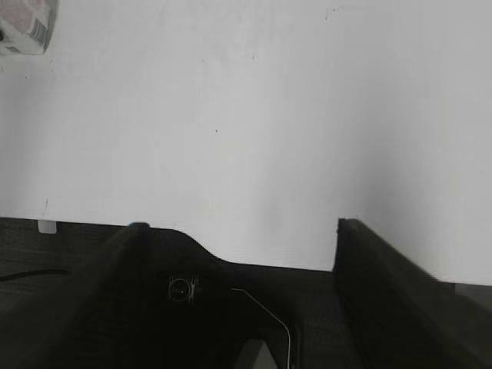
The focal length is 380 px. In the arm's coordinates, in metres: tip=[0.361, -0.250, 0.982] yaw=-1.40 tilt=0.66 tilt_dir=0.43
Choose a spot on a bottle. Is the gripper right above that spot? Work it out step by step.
Bottle: pixel (28, 28)
Going straight down, the gripper lands at: (287, 250)
Error right in the picture: about -0.236 m
Error up in the picture: about 0.208 m
Picture right, in the arm's axes = (cos(yaw), sin(yaw)) = (cos(-1.40), sin(-1.40)) = (0.170, -0.985)
Picture up, in the arm's axes = (-sin(yaw), cos(yaw)) = (0.985, 0.170)
Move = error right * picture right + error up * picture up = -0.236 * (0.170, -0.985) + 0.208 * (0.985, 0.170) = (0.165, 0.268) m
Goal = tip + move = (0.361, -0.250) + (0.165, 0.268) = (0.526, 0.018) m
Distance to move = sqrt(0.165^2 + 0.268^2) = 0.315 m
Lined up (within 0.02 m)? 0.315 >= 0.02, so no
